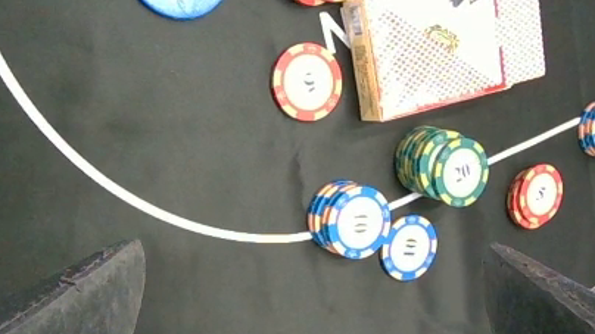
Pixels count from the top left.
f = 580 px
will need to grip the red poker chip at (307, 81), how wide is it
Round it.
4 cm
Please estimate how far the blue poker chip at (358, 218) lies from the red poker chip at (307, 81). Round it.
8 cm
